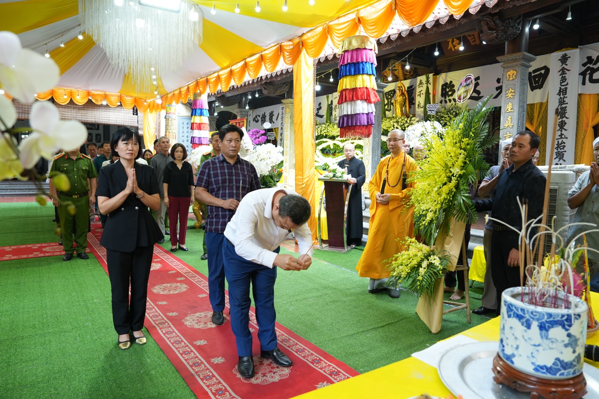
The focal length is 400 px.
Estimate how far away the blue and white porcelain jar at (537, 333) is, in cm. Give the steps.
Edge pixels: (557, 291), (557, 379)
Physical span ≈ 16.9 cm
Span in the image = 379 - 291 = 88 px
Depth = focal length * physical span / span in the image = 400 * 16.9 / 88 = 76.8 cm
